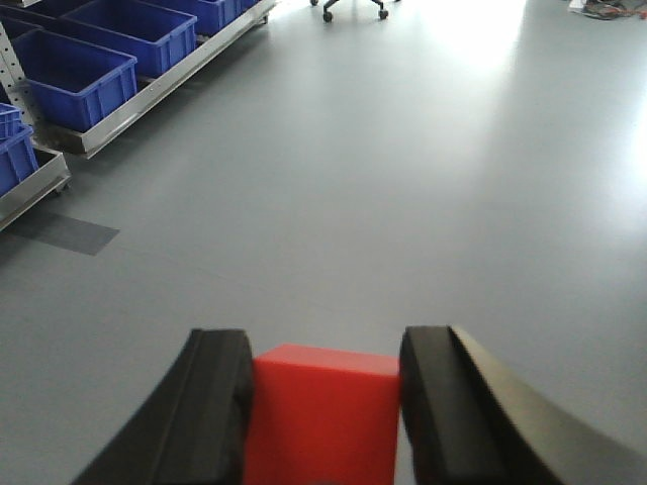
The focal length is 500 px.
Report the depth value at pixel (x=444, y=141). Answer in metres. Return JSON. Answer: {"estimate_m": 2.051}
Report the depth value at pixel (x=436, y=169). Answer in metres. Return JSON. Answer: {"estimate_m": 1.904}
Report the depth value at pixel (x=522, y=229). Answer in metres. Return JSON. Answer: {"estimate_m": 1.613}
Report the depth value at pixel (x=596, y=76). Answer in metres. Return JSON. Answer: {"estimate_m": 2.405}
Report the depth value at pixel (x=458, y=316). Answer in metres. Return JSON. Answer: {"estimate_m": 1.365}
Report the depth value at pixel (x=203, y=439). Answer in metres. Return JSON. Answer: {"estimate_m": 0.083}
